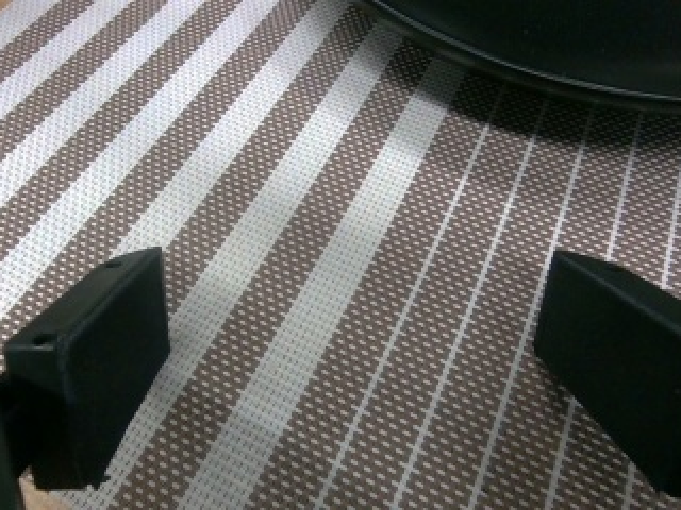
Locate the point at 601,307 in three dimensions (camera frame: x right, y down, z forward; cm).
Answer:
(4.1, 0.8, 7.6)

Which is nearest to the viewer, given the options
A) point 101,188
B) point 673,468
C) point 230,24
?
point 673,468

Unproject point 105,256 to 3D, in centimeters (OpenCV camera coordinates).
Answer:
(-5.7, 0.0, 10.7)

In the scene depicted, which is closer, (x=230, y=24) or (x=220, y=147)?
(x=220, y=147)

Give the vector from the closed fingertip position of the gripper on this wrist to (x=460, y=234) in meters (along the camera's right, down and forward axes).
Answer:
(0.029, -0.011, 0.003)

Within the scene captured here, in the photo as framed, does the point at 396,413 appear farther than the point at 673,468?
Yes

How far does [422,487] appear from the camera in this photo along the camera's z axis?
0.088 metres

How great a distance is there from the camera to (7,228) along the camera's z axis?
0.358 feet

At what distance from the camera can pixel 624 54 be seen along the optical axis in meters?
0.136

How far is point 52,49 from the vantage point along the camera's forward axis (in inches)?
5.50

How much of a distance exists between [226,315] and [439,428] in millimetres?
50

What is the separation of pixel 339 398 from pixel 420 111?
0.084 metres

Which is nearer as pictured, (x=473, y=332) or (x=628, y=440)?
(x=628, y=440)

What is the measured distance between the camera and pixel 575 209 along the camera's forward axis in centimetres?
12.1

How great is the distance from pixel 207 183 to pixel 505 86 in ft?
0.302

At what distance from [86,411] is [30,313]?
0.172 feet

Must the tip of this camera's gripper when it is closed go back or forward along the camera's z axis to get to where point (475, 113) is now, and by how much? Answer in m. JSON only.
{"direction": "forward", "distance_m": 0.022}

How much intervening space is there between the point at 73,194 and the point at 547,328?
0.116m

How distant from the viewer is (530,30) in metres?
0.140

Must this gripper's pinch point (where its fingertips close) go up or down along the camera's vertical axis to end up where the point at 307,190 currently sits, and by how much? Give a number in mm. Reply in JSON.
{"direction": "up", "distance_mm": 23}

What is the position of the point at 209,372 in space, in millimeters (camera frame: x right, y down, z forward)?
(-28, 25, 96)

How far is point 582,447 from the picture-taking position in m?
0.094

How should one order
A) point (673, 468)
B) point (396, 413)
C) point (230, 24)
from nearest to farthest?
point (673, 468) < point (396, 413) < point (230, 24)

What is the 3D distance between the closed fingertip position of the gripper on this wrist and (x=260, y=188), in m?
0.032

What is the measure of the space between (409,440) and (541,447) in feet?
0.084

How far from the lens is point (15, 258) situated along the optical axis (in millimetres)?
105

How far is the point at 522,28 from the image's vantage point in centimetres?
14.0
